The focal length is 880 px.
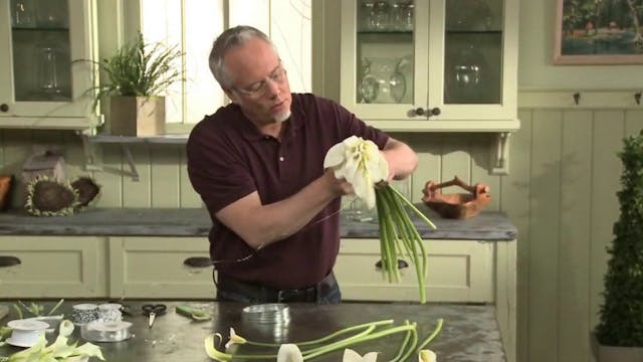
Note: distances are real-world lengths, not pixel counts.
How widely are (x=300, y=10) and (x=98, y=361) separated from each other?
93.9 inches

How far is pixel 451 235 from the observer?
3.31 metres

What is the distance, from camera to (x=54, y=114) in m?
3.62

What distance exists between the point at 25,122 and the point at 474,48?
6.10 ft

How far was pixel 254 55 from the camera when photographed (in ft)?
7.41

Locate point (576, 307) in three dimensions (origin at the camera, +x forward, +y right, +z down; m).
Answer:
(3.85, 1.11, 0.55)

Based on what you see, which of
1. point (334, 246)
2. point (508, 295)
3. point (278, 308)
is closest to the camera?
point (278, 308)

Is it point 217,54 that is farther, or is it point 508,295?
point 508,295

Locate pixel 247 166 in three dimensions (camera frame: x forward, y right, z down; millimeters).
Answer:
(2316, -194, -38)

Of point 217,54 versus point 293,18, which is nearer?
point 217,54

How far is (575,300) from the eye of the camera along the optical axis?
3848 millimetres

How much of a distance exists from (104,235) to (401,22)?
1455mm

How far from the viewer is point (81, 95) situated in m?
3.62

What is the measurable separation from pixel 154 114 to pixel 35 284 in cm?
84

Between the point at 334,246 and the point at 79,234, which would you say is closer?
the point at 334,246

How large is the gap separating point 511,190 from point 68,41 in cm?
198

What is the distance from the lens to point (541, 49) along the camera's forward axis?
3736 millimetres

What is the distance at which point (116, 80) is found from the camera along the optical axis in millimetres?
3680

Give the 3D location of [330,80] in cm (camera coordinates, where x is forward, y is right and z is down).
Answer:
(376, 4, -43)

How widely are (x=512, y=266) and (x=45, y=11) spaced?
7.13 ft

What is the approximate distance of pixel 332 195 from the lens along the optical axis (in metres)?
2.01

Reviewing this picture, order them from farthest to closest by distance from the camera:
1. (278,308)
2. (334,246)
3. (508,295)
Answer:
(508,295) → (334,246) → (278,308)

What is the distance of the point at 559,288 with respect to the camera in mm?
3850
